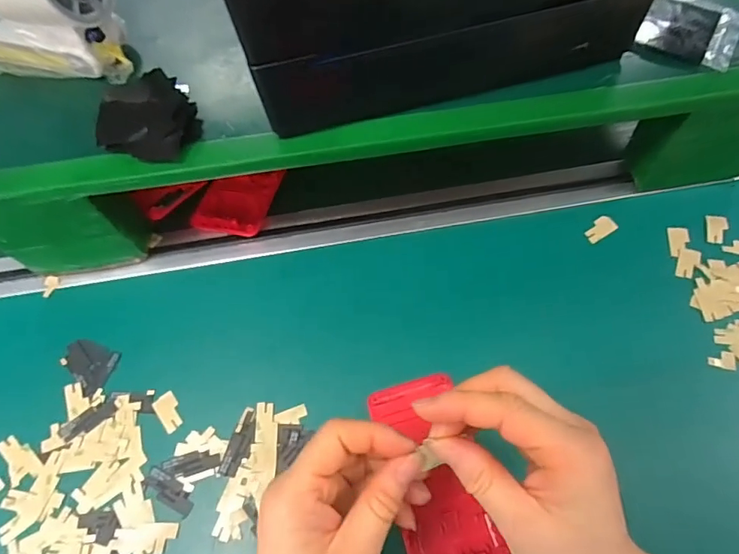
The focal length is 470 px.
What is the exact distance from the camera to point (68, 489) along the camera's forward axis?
328 millimetres

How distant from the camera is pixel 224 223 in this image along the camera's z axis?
401 millimetres

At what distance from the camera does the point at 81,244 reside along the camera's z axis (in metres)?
0.365

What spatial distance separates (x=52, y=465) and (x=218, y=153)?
0.244 metres

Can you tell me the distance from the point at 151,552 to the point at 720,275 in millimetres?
453

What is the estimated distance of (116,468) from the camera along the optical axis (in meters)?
0.331

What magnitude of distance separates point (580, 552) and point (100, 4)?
41.9 centimetres

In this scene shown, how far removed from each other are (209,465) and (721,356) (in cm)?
37.1

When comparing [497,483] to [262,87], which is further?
[262,87]

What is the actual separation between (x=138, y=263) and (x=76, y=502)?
0.182m

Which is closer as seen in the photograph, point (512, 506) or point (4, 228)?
point (512, 506)

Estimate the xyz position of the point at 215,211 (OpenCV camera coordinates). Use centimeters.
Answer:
(-13.4, -5.8, 41.8)

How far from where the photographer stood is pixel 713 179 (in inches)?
15.12

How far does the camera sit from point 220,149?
0.316m

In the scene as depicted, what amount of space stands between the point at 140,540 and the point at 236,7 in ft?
1.062

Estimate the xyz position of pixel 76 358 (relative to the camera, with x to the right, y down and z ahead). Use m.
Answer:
(-0.223, 0.062, 0.367)

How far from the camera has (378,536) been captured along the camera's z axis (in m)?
0.213

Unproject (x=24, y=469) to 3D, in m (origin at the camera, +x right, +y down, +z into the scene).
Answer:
(-0.238, 0.133, 0.334)

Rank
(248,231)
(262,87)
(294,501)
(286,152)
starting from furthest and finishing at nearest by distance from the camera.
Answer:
(248,231)
(286,152)
(262,87)
(294,501)

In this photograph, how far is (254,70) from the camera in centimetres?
26.8

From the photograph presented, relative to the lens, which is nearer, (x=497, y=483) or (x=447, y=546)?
(x=497, y=483)

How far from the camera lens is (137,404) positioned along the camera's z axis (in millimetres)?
350

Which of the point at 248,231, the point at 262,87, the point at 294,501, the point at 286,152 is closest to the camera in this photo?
the point at 294,501
